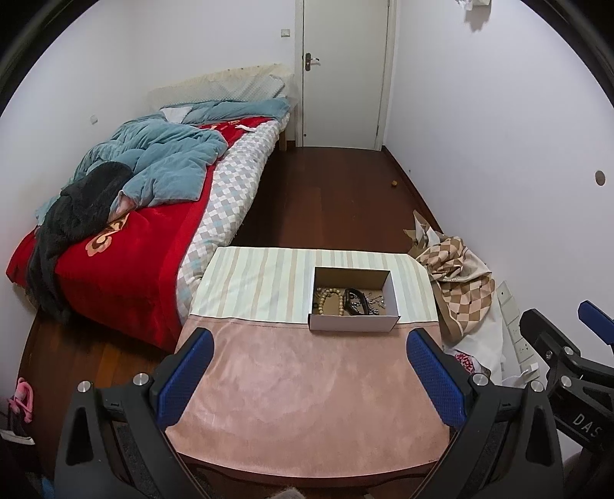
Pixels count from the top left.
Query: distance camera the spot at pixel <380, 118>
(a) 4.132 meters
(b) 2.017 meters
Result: (b)
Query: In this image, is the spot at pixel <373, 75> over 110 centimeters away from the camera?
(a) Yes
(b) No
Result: (a)
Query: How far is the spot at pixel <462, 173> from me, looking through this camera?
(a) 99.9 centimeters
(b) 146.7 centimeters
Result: (a)
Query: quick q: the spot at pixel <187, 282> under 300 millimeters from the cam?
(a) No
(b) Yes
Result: (a)
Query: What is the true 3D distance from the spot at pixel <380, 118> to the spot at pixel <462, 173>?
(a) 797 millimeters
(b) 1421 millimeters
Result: (b)
